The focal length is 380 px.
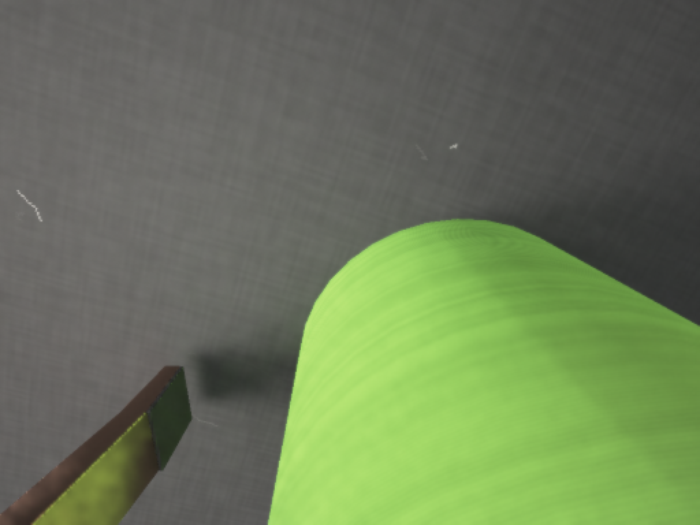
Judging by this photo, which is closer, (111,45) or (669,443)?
(669,443)

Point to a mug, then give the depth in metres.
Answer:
(490, 391), 0.039 metres

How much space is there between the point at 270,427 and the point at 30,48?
0.12m

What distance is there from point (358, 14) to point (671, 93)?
77mm

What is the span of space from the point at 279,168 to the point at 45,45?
5.7cm

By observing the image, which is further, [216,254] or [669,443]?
[216,254]

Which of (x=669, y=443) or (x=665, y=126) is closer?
(x=669, y=443)

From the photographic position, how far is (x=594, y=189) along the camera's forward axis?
98mm

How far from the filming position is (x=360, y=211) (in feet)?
0.32

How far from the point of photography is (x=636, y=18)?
0.279ft

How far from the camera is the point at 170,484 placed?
12.9 cm

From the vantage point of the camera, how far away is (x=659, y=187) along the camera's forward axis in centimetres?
9.8

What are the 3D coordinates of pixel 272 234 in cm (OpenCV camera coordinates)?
(-2.1, -0.7, 10.0)

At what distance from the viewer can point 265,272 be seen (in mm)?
104

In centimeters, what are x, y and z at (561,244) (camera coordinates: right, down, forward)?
(5.8, -0.5, 10.3)

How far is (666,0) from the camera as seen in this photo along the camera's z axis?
0.08 m

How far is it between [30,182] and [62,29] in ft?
0.12

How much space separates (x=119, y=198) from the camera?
3.79 inches
